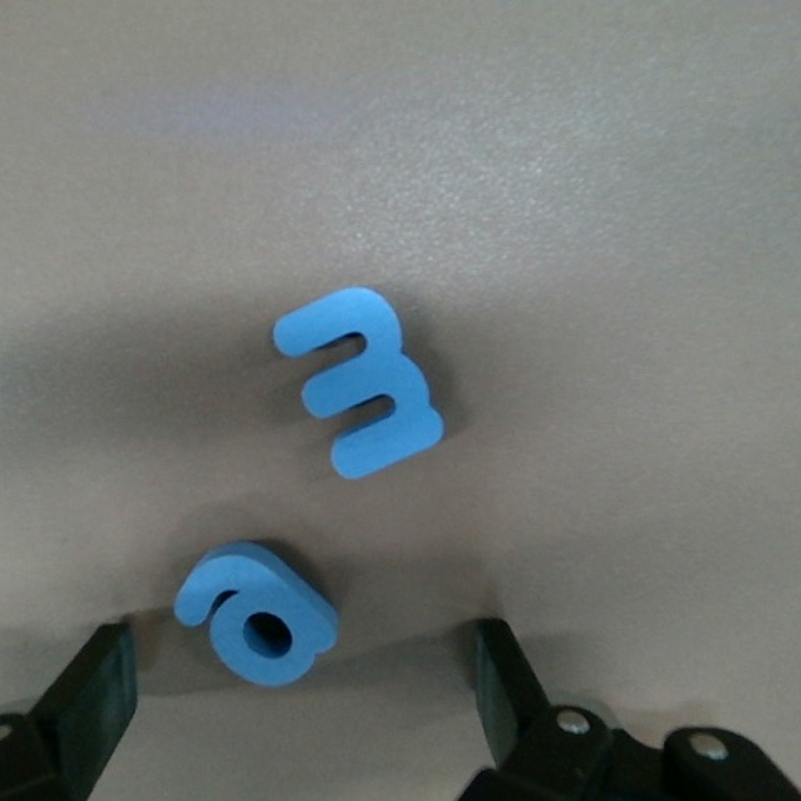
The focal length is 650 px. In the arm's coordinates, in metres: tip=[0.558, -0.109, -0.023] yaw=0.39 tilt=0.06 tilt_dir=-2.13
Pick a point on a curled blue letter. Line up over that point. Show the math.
Curled blue letter: pixel (271, 624)
Going straight down, the gripper lands at: (305, 638)
Error right in the image ≈ -0.005 m
Error up in the image ≈ 0.014 m
Image right, in the arm's axes = (cos(yaw), sin(yaw)) = (cos(0.39), sin(0.39)) = (0.925, 0.380)
Image up, in the arm's axes = (-sin(yaw), cos(yaw)) = (-0.380, 0.925)
Move = error right * image right + error up * image up = -0.005 * (0.925, 0.380) + 0.014 * (-0.380, 0.925) = (-0.010, 0.011) m
Target = tip + move = (0.558, -0.109) + (-0.010, 0.011) = (0.548, -0.098) m
Distance to move = sqrt((-0.010)^2 + 0.011^2) = 0.015 m
Lined up before moving (within 0.02 m)? 0.015 < 0.02, so yes
